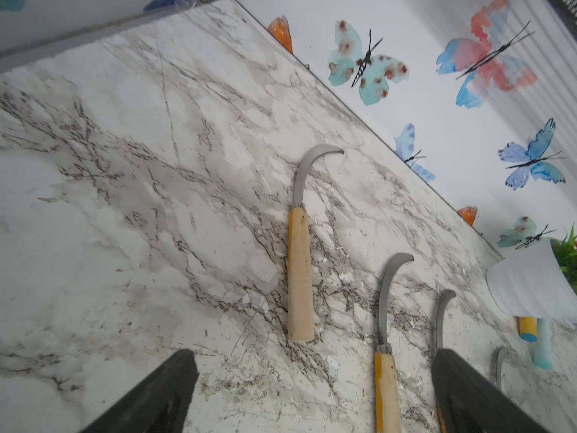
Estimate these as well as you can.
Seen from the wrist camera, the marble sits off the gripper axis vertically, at 45 mm up.
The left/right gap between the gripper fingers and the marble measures 161 mm left.
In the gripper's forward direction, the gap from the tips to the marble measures 166 mm.
